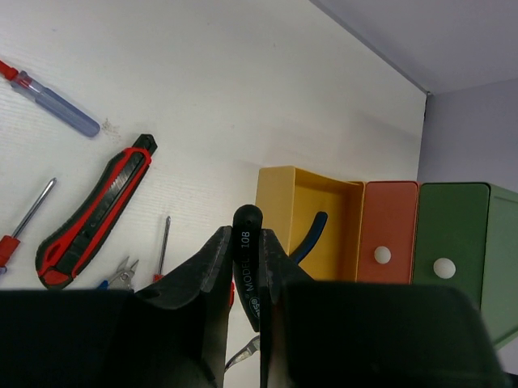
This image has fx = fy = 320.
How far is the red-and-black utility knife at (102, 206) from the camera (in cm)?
27.4
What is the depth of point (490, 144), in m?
0.635
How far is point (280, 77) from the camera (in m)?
0.422
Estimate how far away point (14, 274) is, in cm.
25.4
